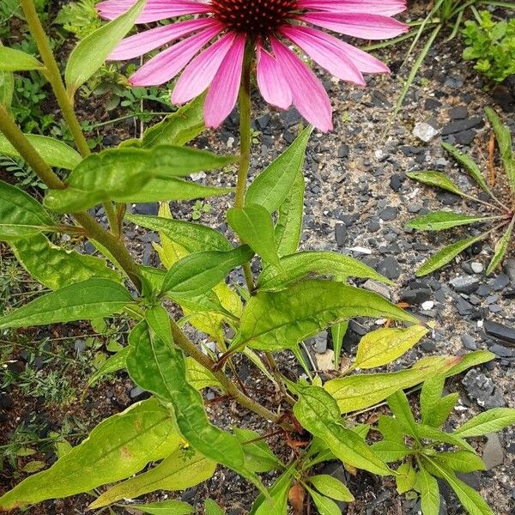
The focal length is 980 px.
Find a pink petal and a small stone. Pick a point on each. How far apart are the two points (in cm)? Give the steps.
Pink petal: at (357, 24), depth ~ 43.0 cm
Small stone: at (493, 451), depth ~ 58.5 cm
Difference in the image plane ~ 23.9 cm
Depth difference = 58.5 - 43.0 = 15.5 cm
Straight-line distance = sqrt(difference in the image plane**2 + depth difference**2) = sqrt(23.9**2 + 15.5**2) = 28.5 cm
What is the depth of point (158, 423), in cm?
46.8
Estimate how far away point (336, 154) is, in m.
0.71
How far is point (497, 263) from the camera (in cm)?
64.2
